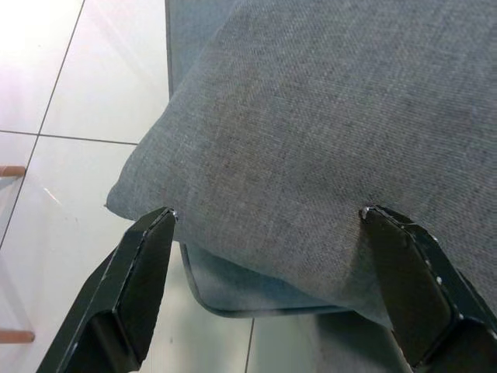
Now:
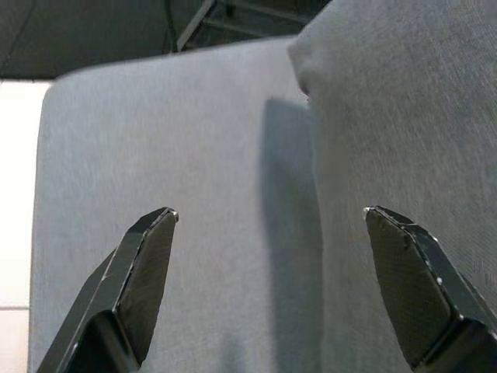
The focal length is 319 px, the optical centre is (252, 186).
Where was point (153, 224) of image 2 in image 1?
on the gripper
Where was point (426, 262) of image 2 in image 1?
on the gripper
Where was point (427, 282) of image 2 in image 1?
on the gripper
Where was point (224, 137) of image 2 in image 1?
out of view
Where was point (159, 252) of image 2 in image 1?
on the gripper
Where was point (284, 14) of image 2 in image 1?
out of view
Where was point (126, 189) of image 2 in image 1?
out of view
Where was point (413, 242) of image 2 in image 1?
on the gripper
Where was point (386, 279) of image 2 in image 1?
on the gripper
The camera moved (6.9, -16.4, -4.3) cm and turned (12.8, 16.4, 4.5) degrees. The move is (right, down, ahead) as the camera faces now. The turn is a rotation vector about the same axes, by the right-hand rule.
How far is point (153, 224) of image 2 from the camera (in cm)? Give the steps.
In image 1: it moves with the camera, so can't triangulate
Depth by eye: about 9.2 cm
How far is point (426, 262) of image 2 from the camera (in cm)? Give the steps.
In image 1: it moves with the camera, so can't triangulate
Depth by eye: about 7.7 cm
